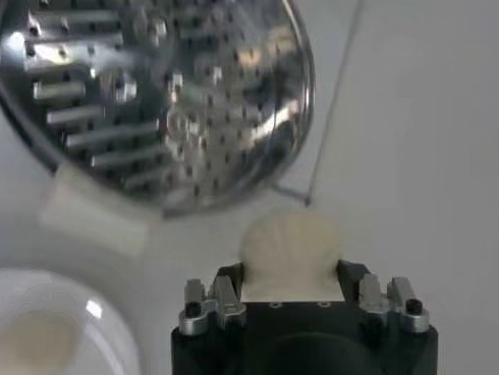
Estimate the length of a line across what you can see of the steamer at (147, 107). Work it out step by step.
True size ≈ 28.8 cm
Edges: (2, 107), (313, 107)
Size in the image = 313 - 2 = 311 px
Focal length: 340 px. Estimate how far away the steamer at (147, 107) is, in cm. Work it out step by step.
Distance = focal length * true size / size in the image = 340 * 28.8 / 311 = 31.5 cm
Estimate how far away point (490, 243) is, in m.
0.363
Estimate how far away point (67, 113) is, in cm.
30.2
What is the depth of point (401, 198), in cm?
48.1
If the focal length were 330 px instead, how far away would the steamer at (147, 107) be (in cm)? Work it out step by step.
Distance = focal length * true size / size in the image = 330 * 28.8 / 311 = 30.6 cm
